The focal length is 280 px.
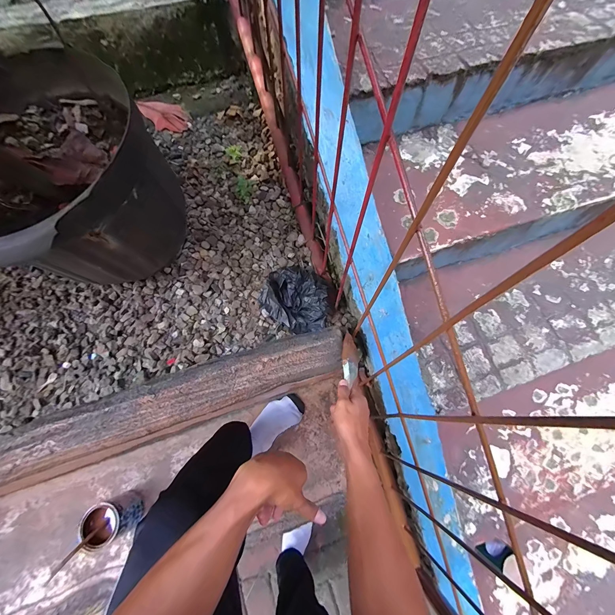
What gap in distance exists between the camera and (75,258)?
0.556 metres

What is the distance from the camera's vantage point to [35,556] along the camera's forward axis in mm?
800

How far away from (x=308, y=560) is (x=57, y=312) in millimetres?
1253

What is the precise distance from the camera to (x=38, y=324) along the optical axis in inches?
31.53

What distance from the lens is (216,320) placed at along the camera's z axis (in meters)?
0.779

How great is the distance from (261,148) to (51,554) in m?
1.405

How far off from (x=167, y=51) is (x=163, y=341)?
3.344 ft

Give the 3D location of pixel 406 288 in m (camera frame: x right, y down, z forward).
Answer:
(0.306, -0.058, 0.855)

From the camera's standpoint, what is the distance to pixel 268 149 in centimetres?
94.9

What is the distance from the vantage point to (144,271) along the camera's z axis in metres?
0.689

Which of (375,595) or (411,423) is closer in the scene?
(375,595)

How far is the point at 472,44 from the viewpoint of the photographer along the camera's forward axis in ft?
2.442

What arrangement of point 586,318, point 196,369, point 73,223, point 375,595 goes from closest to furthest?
point 375,595 → point 73,223 → point 196,369 → point 586,318

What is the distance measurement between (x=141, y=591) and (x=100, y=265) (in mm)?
580

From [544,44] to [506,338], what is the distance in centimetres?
80.6

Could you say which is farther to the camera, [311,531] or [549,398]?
[311,531]

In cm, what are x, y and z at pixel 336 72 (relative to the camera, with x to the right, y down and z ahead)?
(6.9, -56.8, 66.6)

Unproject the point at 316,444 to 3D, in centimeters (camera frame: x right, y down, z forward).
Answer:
(2.9, 44.4, 89.2)

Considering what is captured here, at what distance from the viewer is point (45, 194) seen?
23.35 inches

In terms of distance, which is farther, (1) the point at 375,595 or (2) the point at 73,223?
(2) the point at 73,223

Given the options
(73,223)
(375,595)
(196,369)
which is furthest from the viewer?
(196,369)

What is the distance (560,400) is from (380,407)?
0.677m

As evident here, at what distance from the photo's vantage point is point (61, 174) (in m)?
0.597
